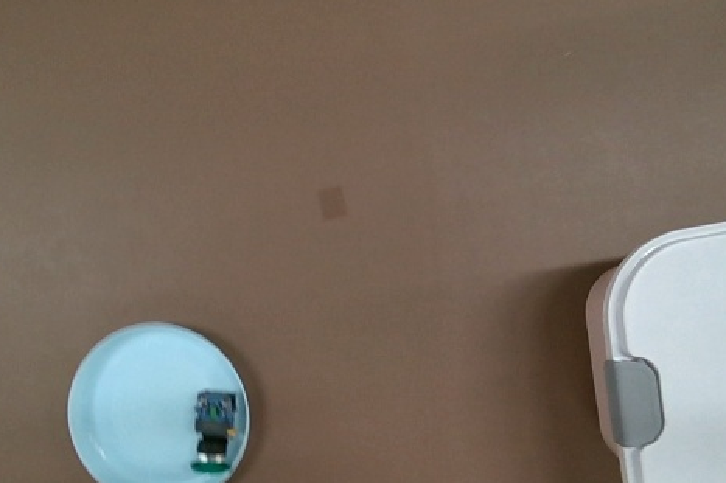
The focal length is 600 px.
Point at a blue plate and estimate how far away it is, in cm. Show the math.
Pixel: (137, 385)
Endpoints: (69, 415), (247, 415)
Size in the image = 247 - 69 = 178 px
Physical size ≈ 18.3 cm
Distance = focal length · physical size / size in the image = 600 · 18.3 / 178 = 61.7 cm
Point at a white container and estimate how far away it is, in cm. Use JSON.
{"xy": [717, 326], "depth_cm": 43.3}
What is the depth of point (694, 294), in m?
0.432
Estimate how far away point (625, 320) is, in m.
0.435
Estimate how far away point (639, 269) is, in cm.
43.2
